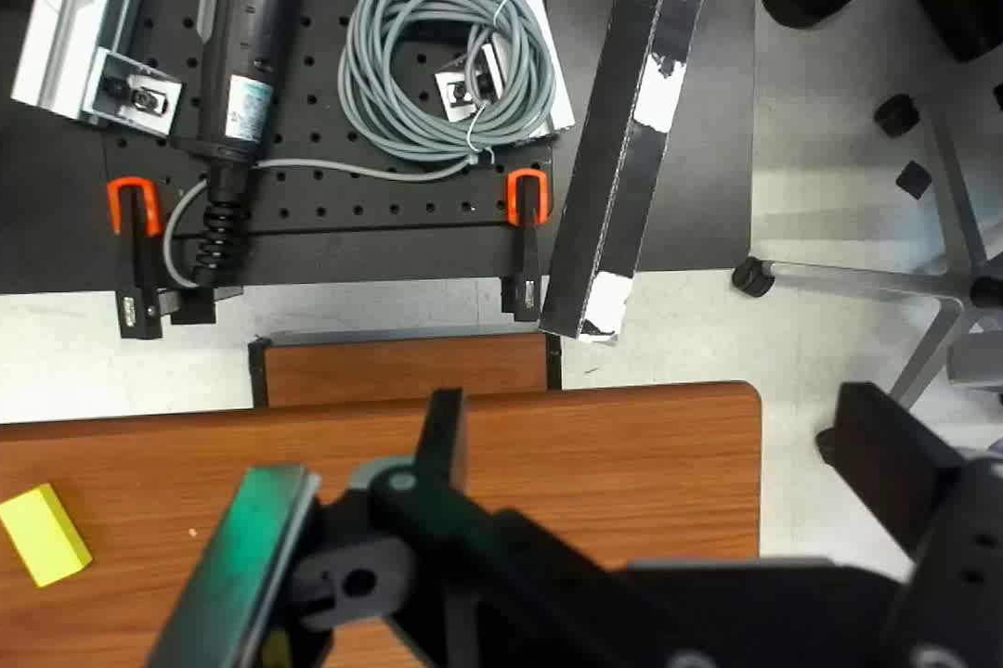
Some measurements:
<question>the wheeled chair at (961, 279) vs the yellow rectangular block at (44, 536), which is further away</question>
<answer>wheeled chair</answer>
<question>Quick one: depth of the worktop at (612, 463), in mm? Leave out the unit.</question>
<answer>497</answer>
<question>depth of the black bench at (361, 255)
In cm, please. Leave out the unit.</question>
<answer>49.4</answer>
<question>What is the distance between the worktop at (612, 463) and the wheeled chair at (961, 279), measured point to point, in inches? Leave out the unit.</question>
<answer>40.6</answer>
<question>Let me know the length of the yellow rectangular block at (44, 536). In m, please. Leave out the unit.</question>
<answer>0.061</answer>
